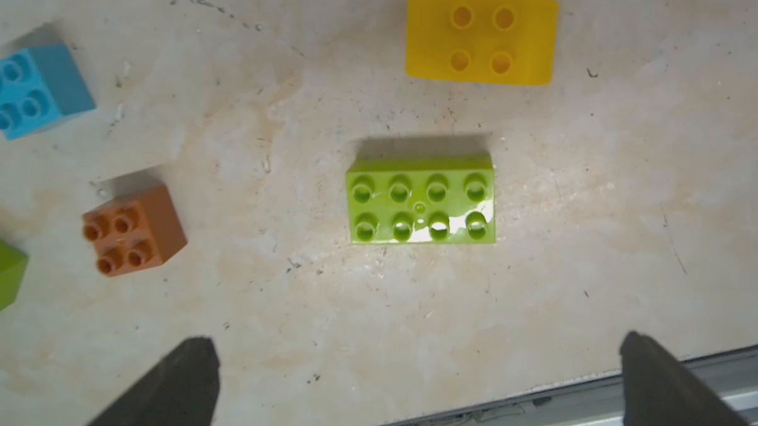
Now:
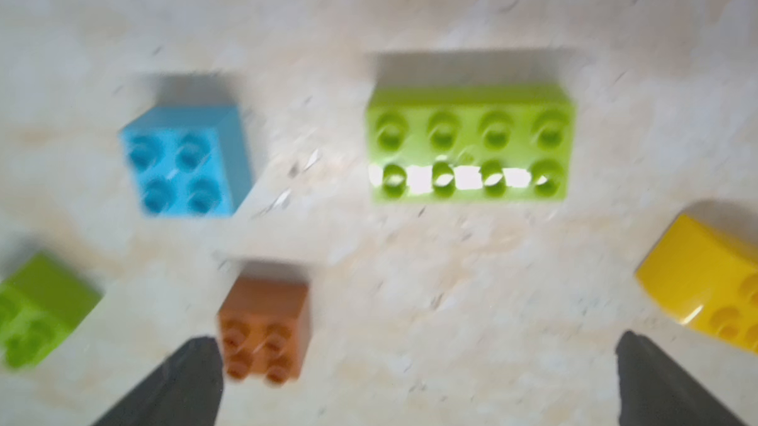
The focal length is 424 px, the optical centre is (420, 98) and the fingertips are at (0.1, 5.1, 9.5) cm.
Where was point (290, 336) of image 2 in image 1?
[138, 218]
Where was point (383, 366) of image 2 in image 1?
[254, 252]
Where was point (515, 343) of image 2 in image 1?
[348, 184]
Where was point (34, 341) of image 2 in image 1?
out of view
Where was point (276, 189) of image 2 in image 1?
[112, 103]
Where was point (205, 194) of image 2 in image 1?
[31, 100]
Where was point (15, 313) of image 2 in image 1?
out of view
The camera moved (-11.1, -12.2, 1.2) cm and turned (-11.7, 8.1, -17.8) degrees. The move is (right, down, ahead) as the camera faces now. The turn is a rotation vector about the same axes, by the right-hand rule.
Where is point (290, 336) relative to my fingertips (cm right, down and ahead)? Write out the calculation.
Same point in image 1: (138, 218)
Lens distortion: small
With the camera's turn undone = (138, 218) rotated by (11.7, -8.1, 17.8) degrees = (35, 29)
Shift in y = 29 − 336 = -307 px
Pixels from centre = 29 − 98 = -69 px
Depth = (focal length × move down − pixels from centre × move ahead) / shift = (424 × (-12.2) − (-69) × 1.2) / (-307) = (-5172.8 − (-82.8)) / (-307) = -5090 / (-307) = 16.6 cm
Right of the camera ≈ -5.1 cm
Down from the camera ≈ 8.7 cm
From the fingertips = (right, down, depth) − fingertips = (-5.1, 8.7, 16.6) − (0.1, 5.1, 9.5) = (-5.2, 3.6, 7.1) cm
Between the fingers? no
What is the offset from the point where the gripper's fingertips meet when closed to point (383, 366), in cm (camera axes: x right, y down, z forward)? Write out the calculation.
Same point in image 1: (254, 252)
Lens distortion: small
With the camera's turn undone = (254, 252) rotated by (11.7, -8.1, 17.8) degrees = (161, 100)
Shift in y = 100 − 366 = -266 px
Pixels from centre = 100 − 98 = 2 px
Depth = (focal length × move down − pixels from centre × move ahead) / shift = (424 × (-12.2) − 2 × 1.2) / (-266) = (-5172.8 − 2.4) / (-266) = -5175.2 / (-266) = 19.5 cm
Right of the camera ≈ -1.7 cm
Down from the camera ≈ 11.5 cm
From the fingertips = (right, down, depth) − fingertips = (-1.7, 11.5, 19.5) − (0.1, 5.1, 9.5) = (-1.8, 6.4, 10.0) cm
Between the fingers? no
